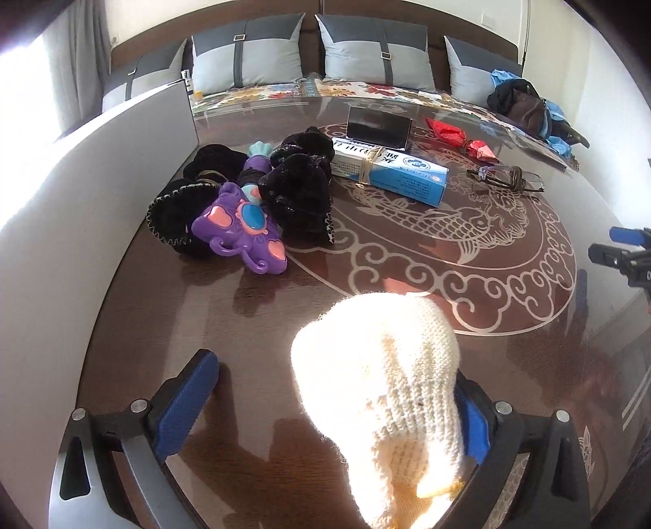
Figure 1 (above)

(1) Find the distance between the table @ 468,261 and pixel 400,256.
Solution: ~0.052 m.
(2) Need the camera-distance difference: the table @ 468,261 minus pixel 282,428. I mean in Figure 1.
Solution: ~0.055 m.
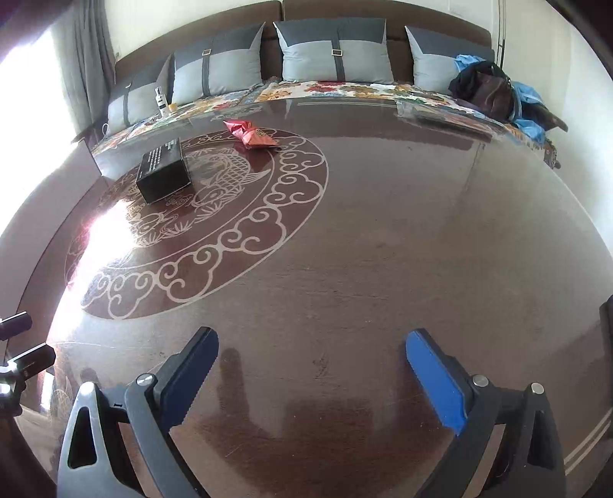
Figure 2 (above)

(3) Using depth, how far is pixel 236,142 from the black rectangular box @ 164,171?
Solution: ~0.125 m.
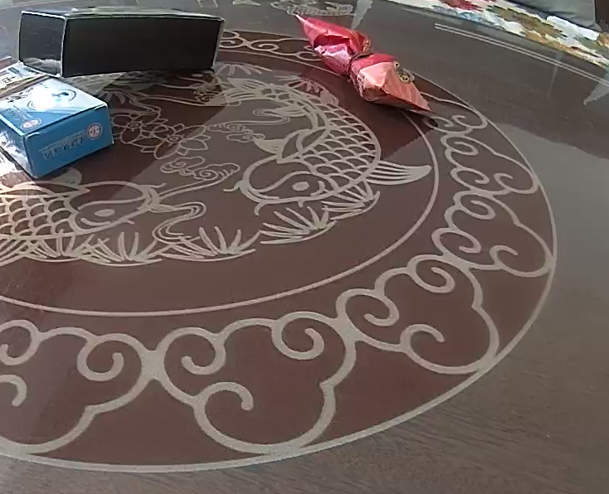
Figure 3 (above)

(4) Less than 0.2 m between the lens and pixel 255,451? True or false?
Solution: True.
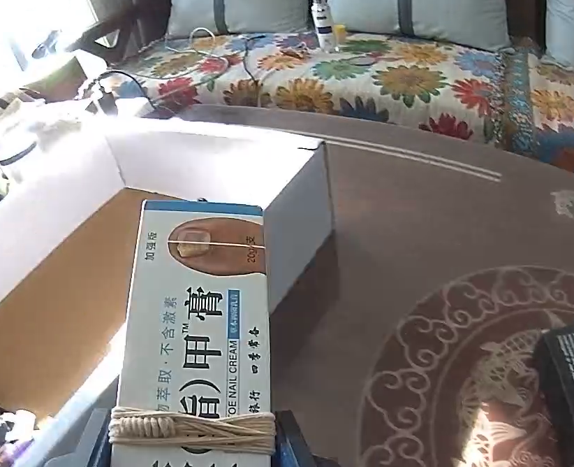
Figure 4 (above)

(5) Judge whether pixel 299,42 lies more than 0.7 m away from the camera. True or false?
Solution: True.
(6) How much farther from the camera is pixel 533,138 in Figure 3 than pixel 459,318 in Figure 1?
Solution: 0.145 m.
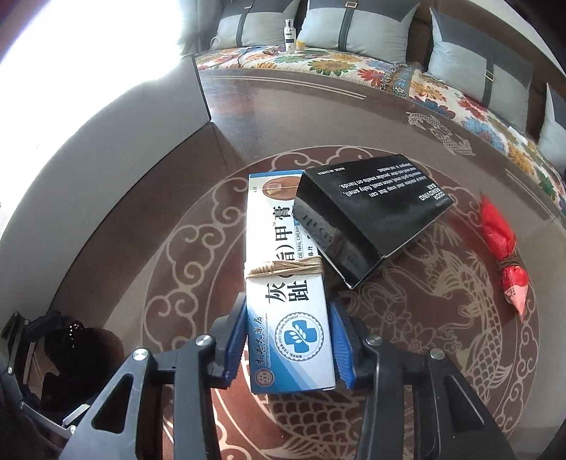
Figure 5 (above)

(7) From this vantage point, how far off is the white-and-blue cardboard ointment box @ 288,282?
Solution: ~0.108 m.
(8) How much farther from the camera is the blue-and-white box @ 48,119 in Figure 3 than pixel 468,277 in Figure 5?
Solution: 0.068 m.
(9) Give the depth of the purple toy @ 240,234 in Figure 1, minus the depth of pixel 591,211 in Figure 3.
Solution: -0.101 m.
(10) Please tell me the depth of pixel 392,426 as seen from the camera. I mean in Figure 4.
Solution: ~0.273 m.
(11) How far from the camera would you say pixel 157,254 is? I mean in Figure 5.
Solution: ~0.151 m.
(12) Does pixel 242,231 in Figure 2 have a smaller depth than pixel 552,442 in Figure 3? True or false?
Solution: False.
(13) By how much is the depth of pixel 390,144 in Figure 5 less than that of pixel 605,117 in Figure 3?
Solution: 0.132 m.
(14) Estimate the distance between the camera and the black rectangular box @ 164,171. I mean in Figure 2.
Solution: ~0.196 m.
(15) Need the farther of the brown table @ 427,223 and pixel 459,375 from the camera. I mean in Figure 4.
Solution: The brown table @ 427,223.
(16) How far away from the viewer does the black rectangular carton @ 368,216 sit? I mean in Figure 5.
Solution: ~0.090 m.
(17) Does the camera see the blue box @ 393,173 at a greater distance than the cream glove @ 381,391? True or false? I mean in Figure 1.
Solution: True.
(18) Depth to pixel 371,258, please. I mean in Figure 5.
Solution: ~0.084 m.
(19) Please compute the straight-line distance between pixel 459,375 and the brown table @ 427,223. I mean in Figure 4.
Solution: ~0.173 m.
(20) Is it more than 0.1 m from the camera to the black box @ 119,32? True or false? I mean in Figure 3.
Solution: True.
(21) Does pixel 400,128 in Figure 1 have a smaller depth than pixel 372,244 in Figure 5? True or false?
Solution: False.
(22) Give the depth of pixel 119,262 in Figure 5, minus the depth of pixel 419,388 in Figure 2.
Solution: 0.051 m.
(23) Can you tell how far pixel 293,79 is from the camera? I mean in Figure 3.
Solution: ~0.289 m.
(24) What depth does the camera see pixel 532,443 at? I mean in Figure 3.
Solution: ~0.126 m.
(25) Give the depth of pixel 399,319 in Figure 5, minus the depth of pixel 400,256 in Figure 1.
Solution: -0.037 m.
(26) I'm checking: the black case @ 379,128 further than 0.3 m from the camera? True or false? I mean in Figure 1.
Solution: False.
